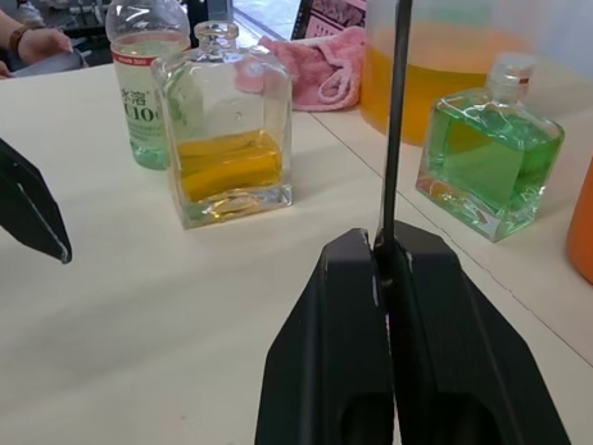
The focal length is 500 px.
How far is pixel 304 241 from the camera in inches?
14.99

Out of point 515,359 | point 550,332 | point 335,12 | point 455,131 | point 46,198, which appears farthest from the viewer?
point 335,12

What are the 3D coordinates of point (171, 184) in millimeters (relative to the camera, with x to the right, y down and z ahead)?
(-98, -30, 400)

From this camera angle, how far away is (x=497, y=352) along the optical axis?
0.065 metres

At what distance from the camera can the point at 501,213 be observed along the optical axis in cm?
37.9

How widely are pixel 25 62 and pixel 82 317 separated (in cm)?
86.9

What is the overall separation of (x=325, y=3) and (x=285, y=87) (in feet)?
2.445

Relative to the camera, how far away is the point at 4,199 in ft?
0.793

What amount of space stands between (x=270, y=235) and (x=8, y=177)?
7.51 inches

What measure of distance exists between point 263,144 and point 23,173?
176 mm

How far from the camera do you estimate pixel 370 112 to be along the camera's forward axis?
20.84 inches

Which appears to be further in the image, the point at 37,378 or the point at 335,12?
the point at 335,12

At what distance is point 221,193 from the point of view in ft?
1.267

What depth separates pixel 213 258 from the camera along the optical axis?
0.362m

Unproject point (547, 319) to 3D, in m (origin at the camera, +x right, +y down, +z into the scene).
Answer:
(0.162, 0.063, 0.317)

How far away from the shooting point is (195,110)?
35.1cm

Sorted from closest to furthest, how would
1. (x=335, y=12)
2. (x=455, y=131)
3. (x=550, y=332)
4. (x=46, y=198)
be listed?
(x=46, y=198)
(x=550, y=332)
(x=455, y=131)
(x=335, y=12)

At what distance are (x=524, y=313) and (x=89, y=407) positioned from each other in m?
0.263

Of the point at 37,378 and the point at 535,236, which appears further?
the point at 535,236

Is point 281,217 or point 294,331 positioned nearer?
point 294,331

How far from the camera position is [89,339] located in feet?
0.988

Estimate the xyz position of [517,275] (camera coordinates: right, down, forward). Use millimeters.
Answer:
(158, 38, 353)
